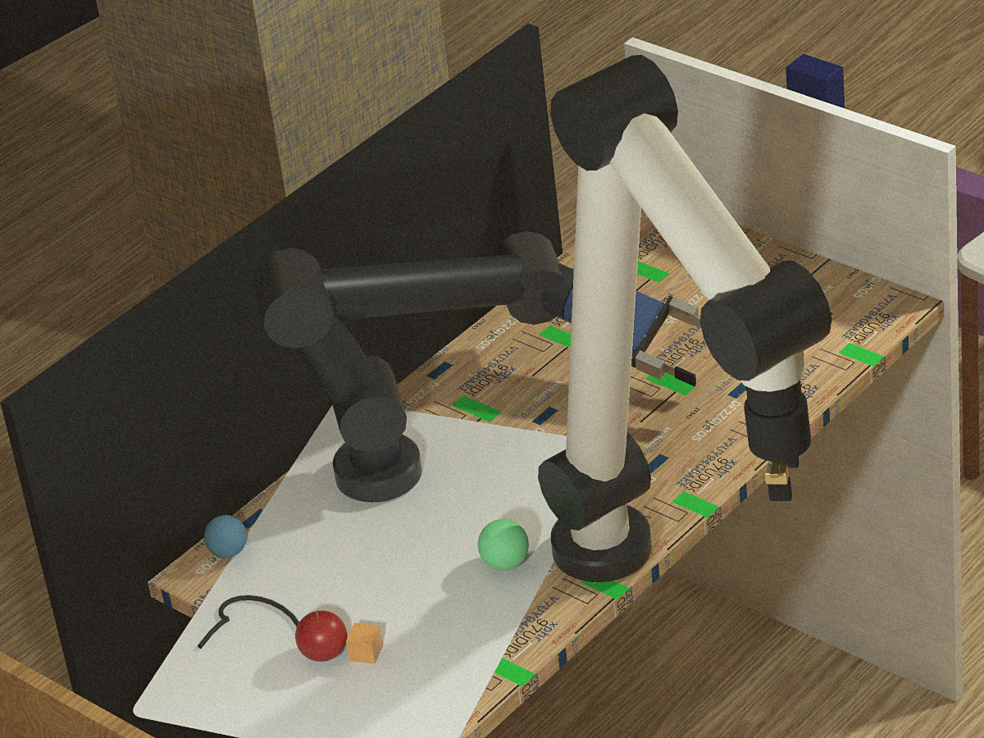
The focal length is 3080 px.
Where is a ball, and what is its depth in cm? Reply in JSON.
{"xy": [503, 544], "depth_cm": 397.5}
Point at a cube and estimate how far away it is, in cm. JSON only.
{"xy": [364, 643], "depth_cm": 388.3}
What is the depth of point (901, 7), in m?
6.521
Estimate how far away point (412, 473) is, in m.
4.155
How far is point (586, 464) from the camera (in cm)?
388.3
